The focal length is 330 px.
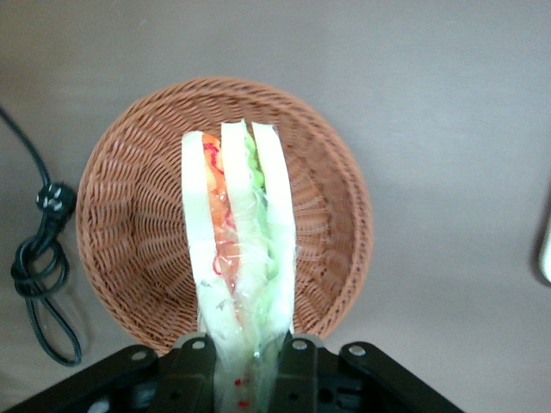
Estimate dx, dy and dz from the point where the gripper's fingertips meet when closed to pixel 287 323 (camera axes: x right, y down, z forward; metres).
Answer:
(0.016, -0.010, -0.038)

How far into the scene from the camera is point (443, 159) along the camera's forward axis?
0.355 meters

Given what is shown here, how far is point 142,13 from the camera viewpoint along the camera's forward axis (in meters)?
0.351

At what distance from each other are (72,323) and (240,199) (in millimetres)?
389

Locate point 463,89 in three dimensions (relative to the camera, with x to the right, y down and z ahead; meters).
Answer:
(0.192, -0.126, 0.343)

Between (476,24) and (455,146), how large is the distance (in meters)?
0.121

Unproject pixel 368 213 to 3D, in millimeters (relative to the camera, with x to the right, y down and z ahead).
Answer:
(84, 2, 310)

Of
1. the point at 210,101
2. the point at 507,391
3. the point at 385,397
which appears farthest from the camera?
the point at 507,391

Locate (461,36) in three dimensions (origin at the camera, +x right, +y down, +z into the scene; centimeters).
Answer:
(18.5, -17.7, 33.6)

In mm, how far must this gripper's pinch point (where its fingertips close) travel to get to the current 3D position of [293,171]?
211

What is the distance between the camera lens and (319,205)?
14.00 inches

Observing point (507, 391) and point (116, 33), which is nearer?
point (116, 33)

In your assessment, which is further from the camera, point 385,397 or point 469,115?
point 469,115

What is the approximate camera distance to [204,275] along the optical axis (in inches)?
5.04

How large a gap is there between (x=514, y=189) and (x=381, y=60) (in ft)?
0.650

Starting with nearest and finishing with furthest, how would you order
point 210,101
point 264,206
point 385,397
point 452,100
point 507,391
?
point 385,397 < point 264,206 < point 210,101 < point 452,100 < point 507,391

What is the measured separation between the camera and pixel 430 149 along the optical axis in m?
0.355

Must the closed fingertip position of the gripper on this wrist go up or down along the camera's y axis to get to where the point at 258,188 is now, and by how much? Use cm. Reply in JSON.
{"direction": "up", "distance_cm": 6.3}

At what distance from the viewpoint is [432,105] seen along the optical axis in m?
0.347

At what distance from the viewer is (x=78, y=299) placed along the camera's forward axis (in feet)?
1.334

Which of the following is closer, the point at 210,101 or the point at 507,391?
the point at 210,101

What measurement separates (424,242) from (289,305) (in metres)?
0.289

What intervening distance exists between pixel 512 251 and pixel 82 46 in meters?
0.522

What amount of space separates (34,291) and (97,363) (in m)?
0.367

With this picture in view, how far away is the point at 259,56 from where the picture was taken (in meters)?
0.350

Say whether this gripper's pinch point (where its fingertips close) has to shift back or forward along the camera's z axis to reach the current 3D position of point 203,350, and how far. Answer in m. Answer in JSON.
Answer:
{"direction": "back", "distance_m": 0.049}

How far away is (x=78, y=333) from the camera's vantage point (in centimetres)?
41.4
